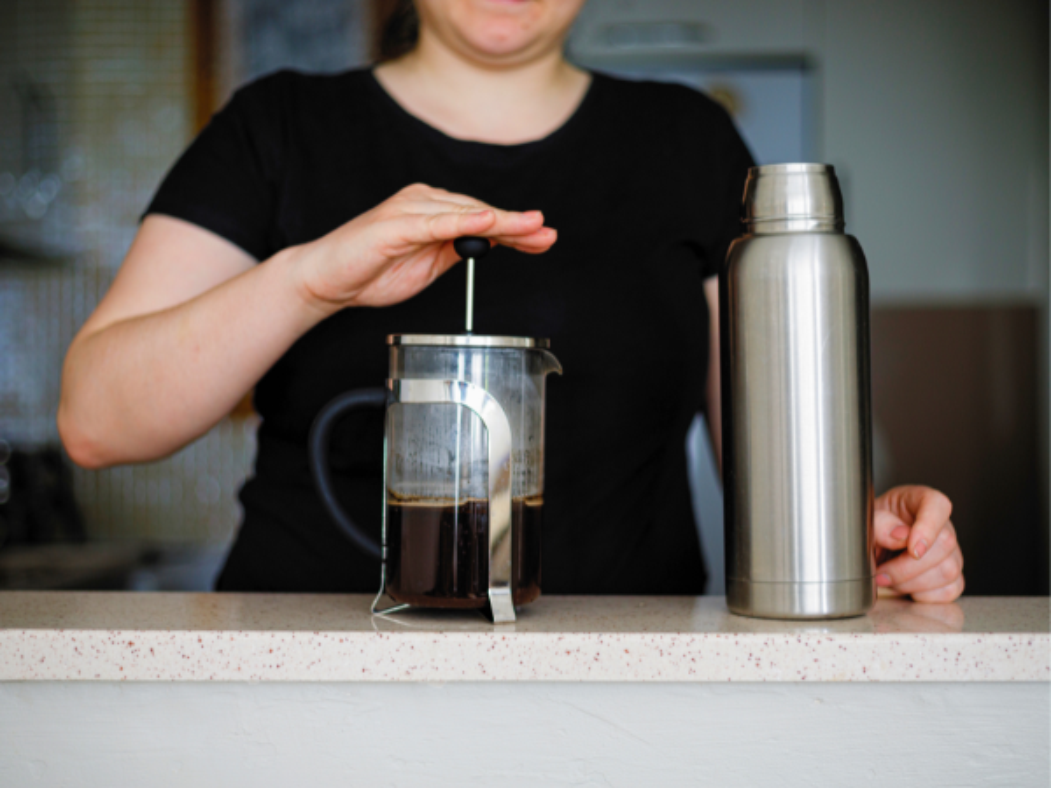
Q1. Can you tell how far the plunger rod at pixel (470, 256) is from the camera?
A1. 94 cm.

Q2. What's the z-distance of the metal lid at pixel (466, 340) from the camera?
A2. 91 cm.

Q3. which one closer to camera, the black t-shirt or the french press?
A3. The french press.

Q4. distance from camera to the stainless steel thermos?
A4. 90 cm.

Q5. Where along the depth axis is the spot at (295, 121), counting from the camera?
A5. 132 cm.

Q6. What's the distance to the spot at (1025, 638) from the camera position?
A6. 90 cm.

